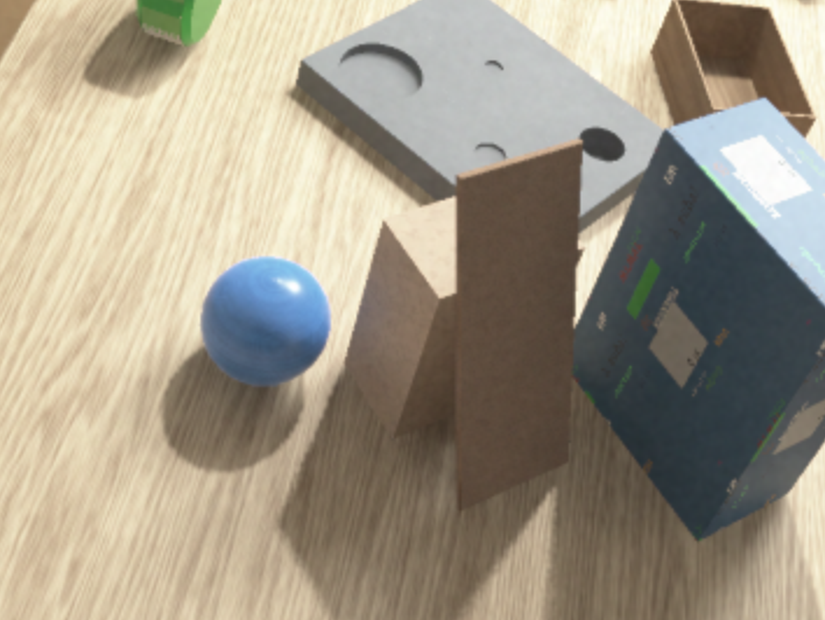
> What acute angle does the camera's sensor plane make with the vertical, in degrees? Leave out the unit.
49
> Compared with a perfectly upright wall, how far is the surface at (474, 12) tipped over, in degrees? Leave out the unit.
90
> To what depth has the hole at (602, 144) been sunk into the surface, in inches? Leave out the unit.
0.7
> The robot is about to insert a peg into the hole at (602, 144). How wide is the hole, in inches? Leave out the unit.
1.2
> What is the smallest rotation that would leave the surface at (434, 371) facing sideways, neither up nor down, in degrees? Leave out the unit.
0
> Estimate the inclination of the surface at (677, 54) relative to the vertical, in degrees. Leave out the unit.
0
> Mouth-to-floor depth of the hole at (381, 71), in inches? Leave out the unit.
0.3
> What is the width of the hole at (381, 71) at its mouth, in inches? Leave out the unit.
2.1
